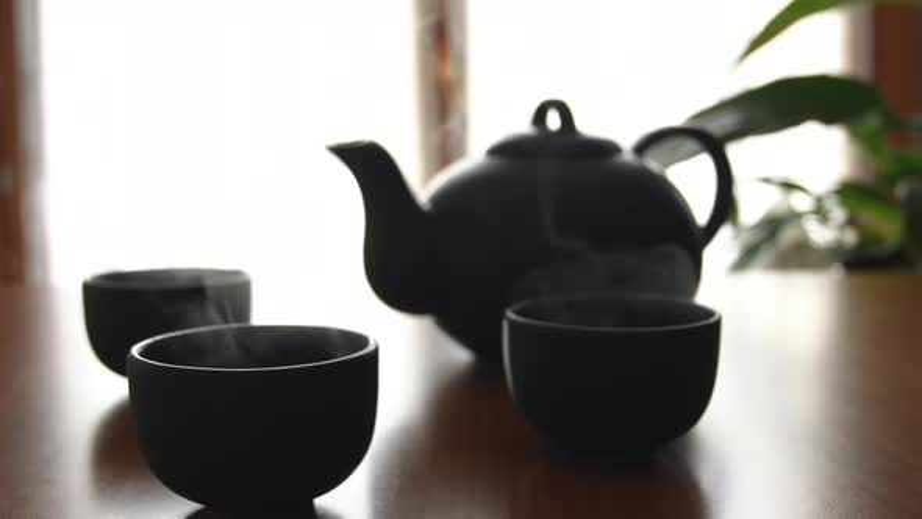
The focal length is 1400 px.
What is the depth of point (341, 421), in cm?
46.1
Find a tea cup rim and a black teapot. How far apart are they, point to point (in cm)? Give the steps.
Tea cup rim: at (250, 325), depth ≈ 50.5 cm
Black teapot: at (530, 225), depth ≈ 63.9 cm
Gap across the image ≈ 11.5 cm
Depth gap = 63.9 - 50.5 = 13.4 cm
Straight-line distance = sqrt(gap across the image^2 + depth gap^2) = sqrt(11.5^2 + 13.4^2) = 17.7 cm
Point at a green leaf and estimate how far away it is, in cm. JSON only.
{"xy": [777, 113], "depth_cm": 75.7}
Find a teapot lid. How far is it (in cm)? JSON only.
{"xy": [553, 138], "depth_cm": 66.7}
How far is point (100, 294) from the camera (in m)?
0.606
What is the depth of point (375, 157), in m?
0.646
